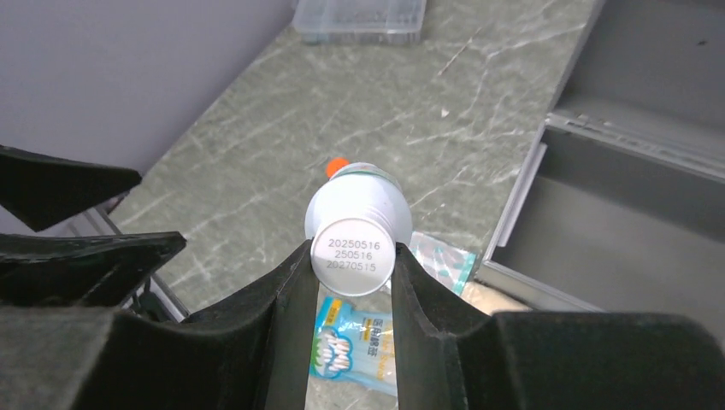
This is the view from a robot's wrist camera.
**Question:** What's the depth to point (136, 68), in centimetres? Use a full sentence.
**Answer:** The depth of point (136, 68) is 52.3 cm.

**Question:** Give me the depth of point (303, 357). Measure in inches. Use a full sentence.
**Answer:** The camera sees point (303, 357) at a depth of 4.4 in.

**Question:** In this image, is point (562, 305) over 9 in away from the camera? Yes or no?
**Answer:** Yes

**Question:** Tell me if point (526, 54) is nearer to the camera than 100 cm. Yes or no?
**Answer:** Yes

